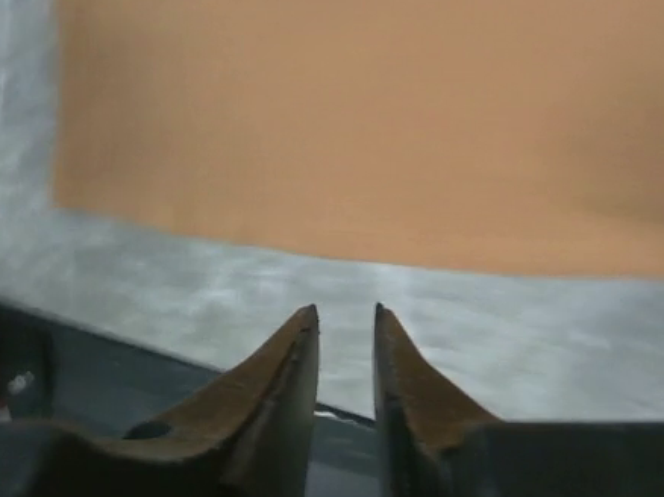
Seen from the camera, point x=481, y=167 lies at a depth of 25.4 cm.
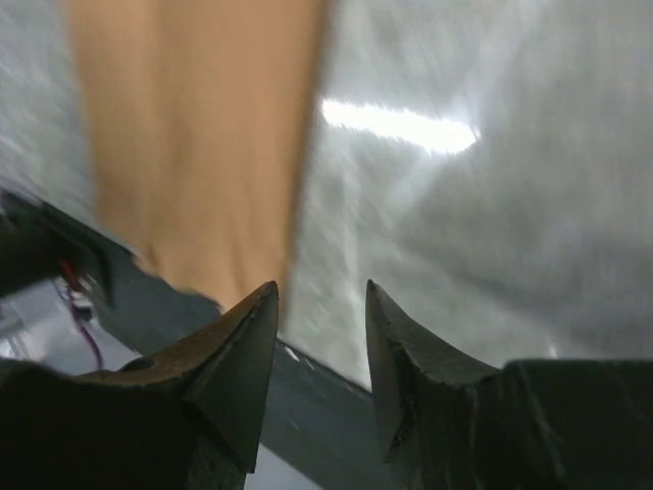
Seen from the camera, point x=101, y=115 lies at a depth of 27.4 cm.
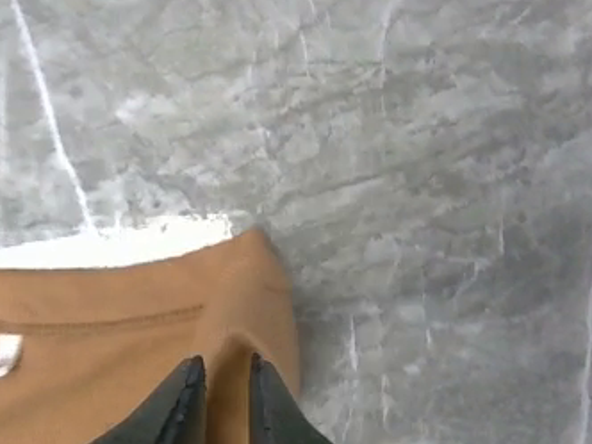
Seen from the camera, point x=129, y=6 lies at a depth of 23.2 cm.
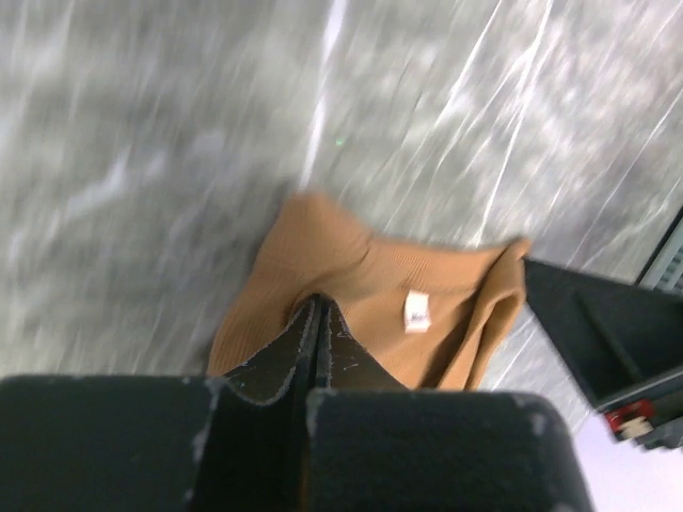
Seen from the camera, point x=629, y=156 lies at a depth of 27.6 cm.
